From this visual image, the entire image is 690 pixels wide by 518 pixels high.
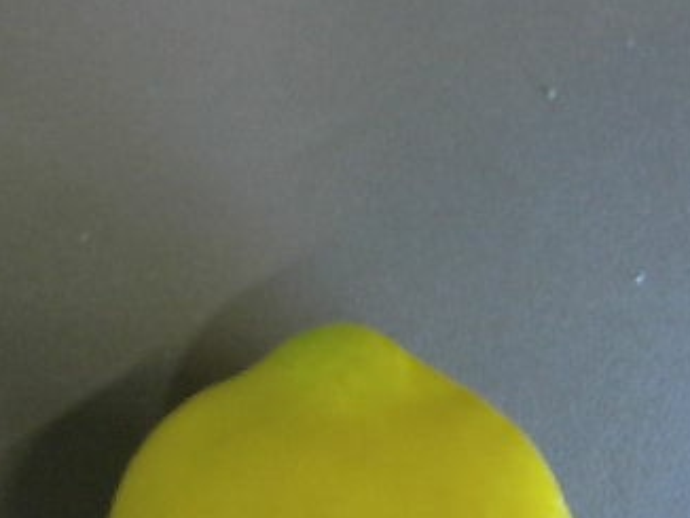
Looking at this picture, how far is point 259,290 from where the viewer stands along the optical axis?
0.15 m

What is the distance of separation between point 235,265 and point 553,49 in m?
0.06

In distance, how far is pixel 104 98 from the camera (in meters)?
0.14

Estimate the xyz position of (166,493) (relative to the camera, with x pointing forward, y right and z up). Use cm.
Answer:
(11.9, -2.2, -2.8)

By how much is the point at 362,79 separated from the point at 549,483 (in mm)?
64

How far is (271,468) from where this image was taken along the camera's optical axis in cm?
11.5

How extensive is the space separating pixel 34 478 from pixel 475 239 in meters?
0.08

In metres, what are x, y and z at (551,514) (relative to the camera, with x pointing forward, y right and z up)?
(0.119, 0.024, -0.030)

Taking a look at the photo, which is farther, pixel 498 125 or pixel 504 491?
pixel 498 125

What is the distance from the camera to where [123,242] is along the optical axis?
0.484 ft

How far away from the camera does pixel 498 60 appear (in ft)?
0.49

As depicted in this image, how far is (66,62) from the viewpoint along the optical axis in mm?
142

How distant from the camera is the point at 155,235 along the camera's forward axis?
14.8 centimetres

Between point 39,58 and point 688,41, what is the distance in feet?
0.33

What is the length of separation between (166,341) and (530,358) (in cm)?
5.8

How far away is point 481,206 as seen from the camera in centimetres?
15.4

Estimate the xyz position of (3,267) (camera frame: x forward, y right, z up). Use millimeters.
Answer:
(146, -52, -1)

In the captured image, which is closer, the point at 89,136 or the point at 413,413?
the point at 413,413

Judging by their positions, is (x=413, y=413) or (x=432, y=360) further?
(x=432, y=360)

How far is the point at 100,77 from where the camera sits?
5.62 inches
